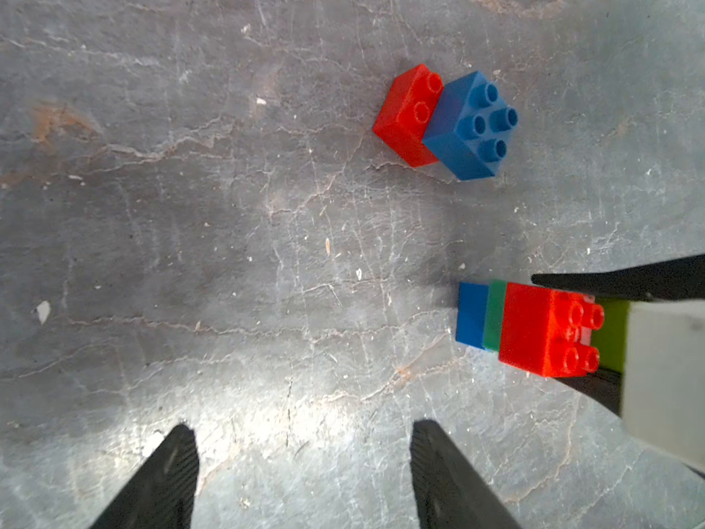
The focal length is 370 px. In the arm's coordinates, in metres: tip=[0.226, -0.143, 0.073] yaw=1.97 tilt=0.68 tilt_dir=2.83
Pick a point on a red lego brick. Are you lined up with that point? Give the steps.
Red lego brick: pixel (414, 93)
Going straight down, the gripper lands at: (228, 375)
Offset right in the image: about 0.081 m
Offset up in the image: about 0.114 m
Image right, in the arm's axes = (cos(yaw), sin(yaw)) = (cos(1.97), sin(1.97)) = (-0.389, 0.921)
Image up, in the arm's axes = (-sin(yaw), cos(yaw)) = (-0.921, -0.389)
Move = offset right * image right + offset up * image up = 0.081 * (-0.389, 0.921) + 0.114 * (-0.921, -0.389) = (-0.137, 0.030) m
Goal = tip + move = (0.226, -0.143) + (-0.137, 0.030) = (0.089, -0.113) m
Distance to move = sqrt((-0.137)^2 + 0.030^2) = 0.140 m
Lined up (within 0.02 m)? 0.140 >= 0.02, so no
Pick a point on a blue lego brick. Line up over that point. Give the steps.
Blue lego brick: pixel (473, 123)
Going straight down, the gripper lands at: (228, 375)
Offset right in the image: about 0.092 m
Offset up in the image: about 0.096 m
Image right, in the arm's axes = (cos(yaw), sin(yaw)) = (cos(1.97), sin(1.97)) = (-0.389, 0.921)
Image up, in the arm's axes = (-sin(yaw), cos(yaw)) = (-0.921, -0.389)
Move = offset right * image right + offset up * image up = 0.092 * (-0.389, 0.921) + 0.096 * (-0.921, -0.389) = (-0.124, 0.047) m
Goal = tip + move = (0.226, -0.143) + (-0.124, 0.047) = (0.102, -0.096) m
Distance to move = sqrt((-0.124)^2 + 0.047^2) = 0.133 m
Already lined up (within 0.02 m)? 0.133 >= 0.02, so no
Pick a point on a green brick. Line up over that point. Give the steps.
Green brick: pixel (495, 303)
Going straight down, the gripper lands at: (228, 375)
Offset right in the image: about 0.119 m
Offset up in the image: about 0.022 m
Image right, in the arm's axes = (cos(yaw), sin(yaw)) = (cos(1.97), sin(1.97)) = (-0.389, 0.921)
Image up, in the arm's axes = (-sin(yaw), cos(yaw)) = (-0.921, -0.389)
Move = offset right * image right + offset up * image up = 0.119 * (-0.389, 0.921) + 0.022 * (-0.921, -0.389) = (-0.067, 0.101) m
Goal = tip + move = (0.226, -0.143) + (-0.067, 0.101) = (0.159, -0.042) m
Distance to move = sqrt((-0.067)^2 + 0.101^2) = 0.121 m
Already lined up (within 0.02 m)? 0.121 >= 0.02, so no
